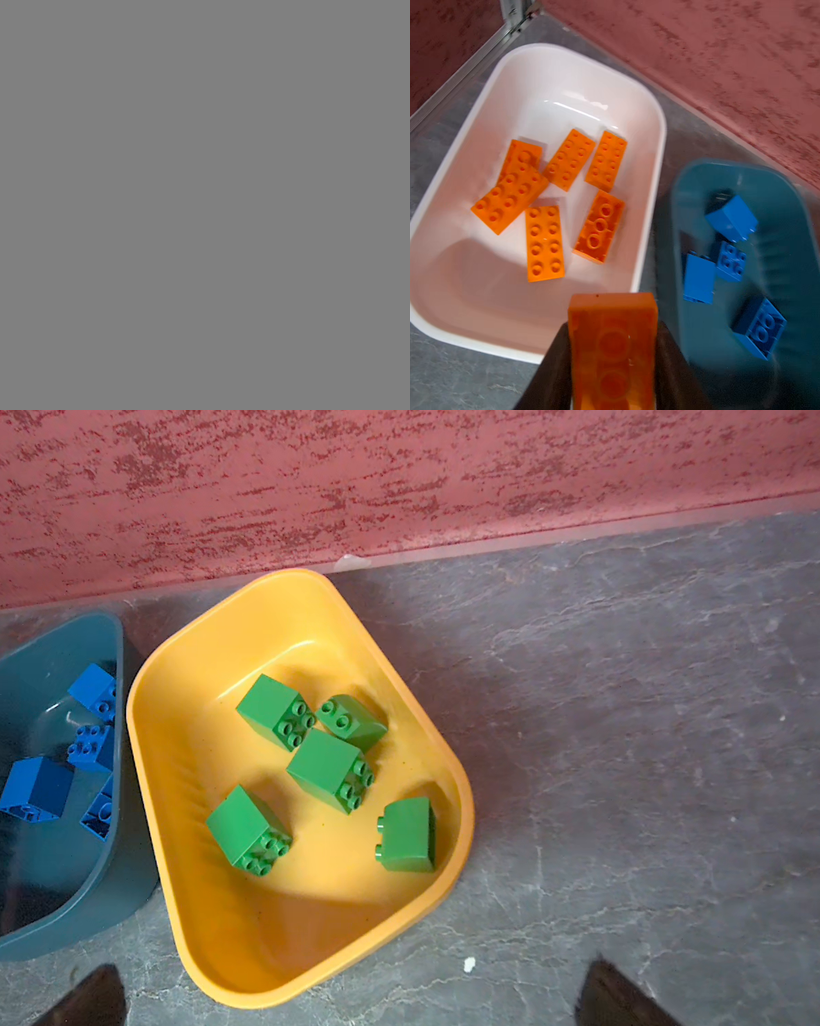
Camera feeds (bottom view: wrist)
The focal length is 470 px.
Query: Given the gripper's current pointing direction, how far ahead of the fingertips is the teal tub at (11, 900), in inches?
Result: 8.0
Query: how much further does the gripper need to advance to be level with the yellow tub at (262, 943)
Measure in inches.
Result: 5.2
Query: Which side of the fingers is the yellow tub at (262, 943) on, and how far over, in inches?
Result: left by 1.8
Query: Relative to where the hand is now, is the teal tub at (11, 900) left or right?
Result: left
